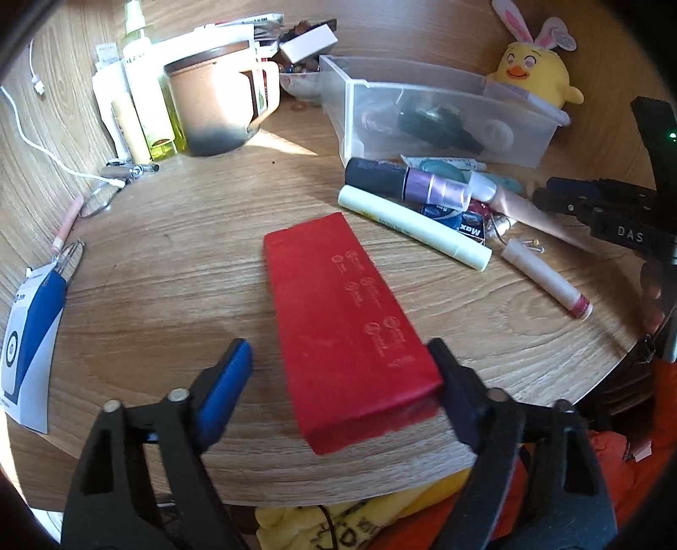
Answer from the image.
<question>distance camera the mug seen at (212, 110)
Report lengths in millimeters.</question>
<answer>188 mm from the camera.</answer>
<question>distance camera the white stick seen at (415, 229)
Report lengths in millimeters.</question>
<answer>155 mm from the camera.</answer>
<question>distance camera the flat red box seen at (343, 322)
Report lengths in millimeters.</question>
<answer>103 mm from the camera.</answer>
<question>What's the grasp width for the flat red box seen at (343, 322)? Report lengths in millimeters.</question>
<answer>roughly 51 mm</answer>
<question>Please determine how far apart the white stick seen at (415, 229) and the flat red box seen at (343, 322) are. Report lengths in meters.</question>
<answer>I get 0.084 m.</answer>
